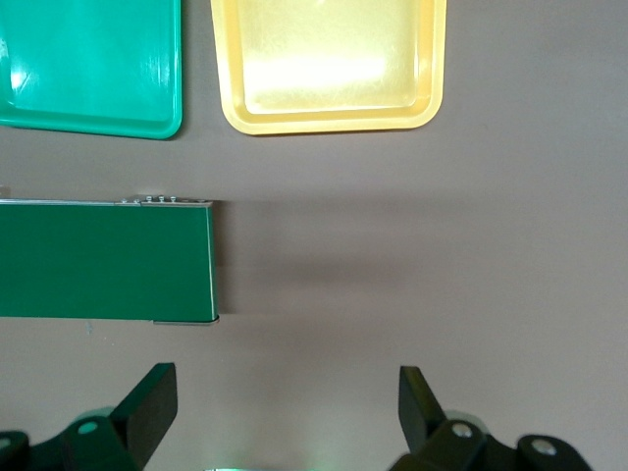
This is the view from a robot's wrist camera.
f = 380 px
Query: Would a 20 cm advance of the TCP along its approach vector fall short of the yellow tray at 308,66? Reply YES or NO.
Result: YES
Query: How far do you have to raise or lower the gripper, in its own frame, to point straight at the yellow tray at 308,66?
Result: 23.4 cm up
